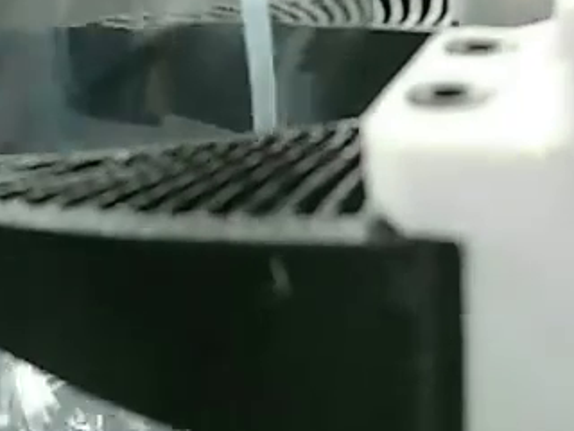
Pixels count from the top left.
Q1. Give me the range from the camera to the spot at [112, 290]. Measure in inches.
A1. Around 2.8 inches.

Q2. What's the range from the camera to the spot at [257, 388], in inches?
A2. The spot at [257, 388] sits about 2.6 inches away.

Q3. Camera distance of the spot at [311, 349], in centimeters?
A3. The spot at [311, 349] sits about 6.3 centimeters away.

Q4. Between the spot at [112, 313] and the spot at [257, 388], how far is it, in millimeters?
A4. Somewhere around 15 millimeters.

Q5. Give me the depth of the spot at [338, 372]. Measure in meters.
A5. I'd estimate 0.063 meters.

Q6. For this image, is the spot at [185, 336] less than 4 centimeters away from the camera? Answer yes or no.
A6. No

